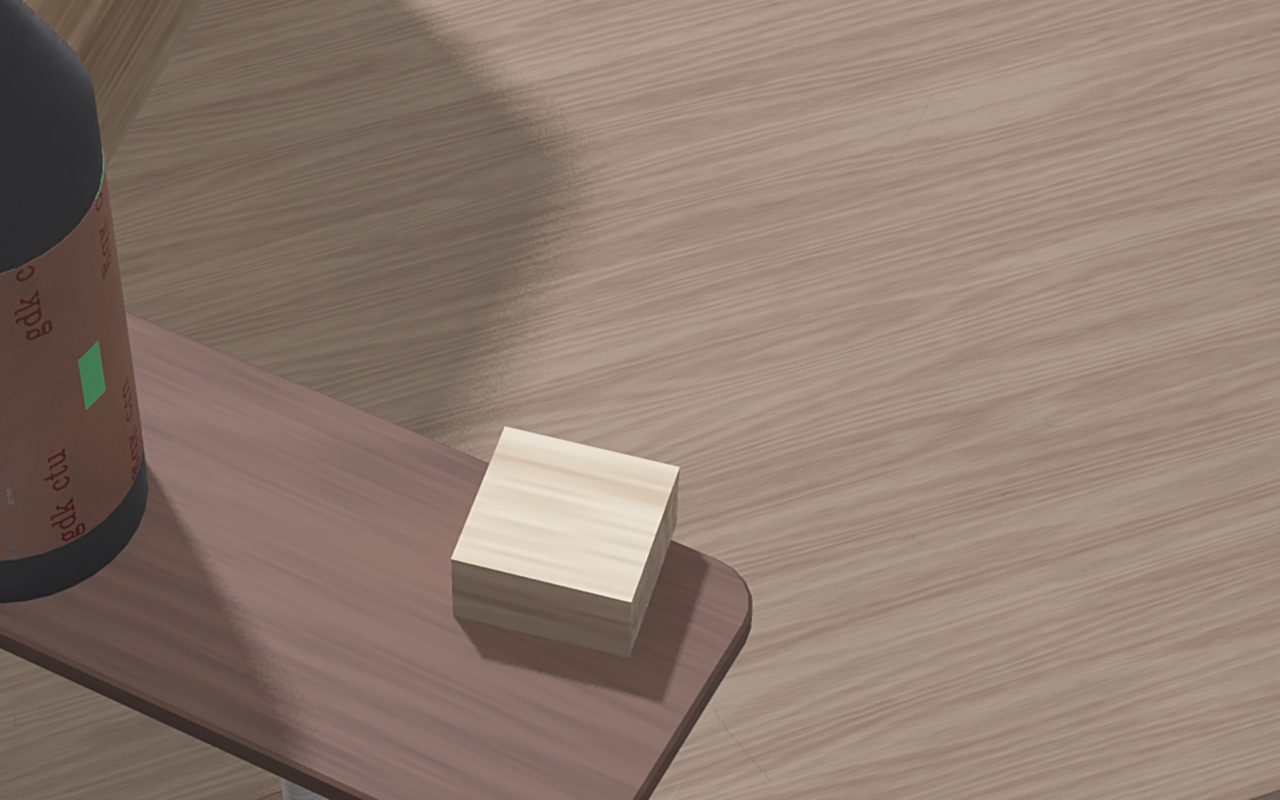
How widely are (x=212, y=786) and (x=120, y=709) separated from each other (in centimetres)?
3.5

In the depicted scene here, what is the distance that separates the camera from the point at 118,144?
3.317ft

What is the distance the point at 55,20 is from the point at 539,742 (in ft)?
1.081

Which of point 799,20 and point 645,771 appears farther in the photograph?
point 799,20

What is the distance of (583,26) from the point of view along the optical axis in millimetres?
1051

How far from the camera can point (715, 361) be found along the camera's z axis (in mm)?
961

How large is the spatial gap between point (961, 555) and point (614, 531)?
225 mm

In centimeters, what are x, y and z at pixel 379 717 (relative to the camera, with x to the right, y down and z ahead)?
(-5.5, 6.7, 70.4)

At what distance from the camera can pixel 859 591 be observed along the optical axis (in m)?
0.908

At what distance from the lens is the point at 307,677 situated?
2.330 ft

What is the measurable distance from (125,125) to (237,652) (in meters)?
0.336

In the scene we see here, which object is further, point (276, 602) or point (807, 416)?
point (807, 416)

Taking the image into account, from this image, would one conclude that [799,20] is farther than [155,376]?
Yes

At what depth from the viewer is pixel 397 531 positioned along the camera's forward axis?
73.7cm

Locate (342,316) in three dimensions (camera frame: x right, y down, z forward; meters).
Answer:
(-0.087, -0.024, 0.969)

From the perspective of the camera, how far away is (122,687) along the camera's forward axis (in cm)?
70.8

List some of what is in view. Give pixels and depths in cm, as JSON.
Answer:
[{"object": "block", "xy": [565, 541], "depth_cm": 71.1}]

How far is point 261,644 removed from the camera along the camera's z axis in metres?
0.716
